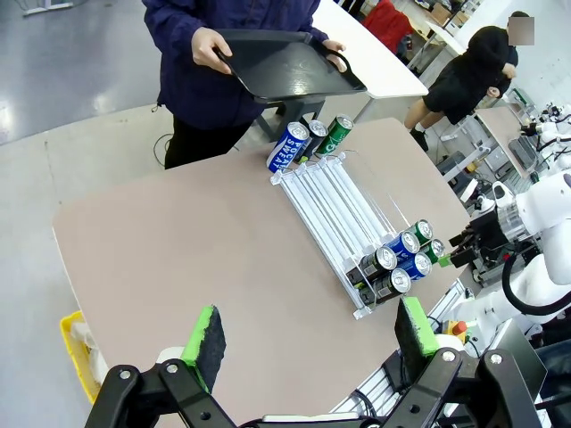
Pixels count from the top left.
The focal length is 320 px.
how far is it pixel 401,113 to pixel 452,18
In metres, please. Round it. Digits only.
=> 1.6
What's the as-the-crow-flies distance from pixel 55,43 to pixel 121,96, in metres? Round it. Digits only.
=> 0.9
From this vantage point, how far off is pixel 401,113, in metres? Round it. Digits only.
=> 3.0
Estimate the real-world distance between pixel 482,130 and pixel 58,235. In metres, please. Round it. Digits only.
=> 3.9
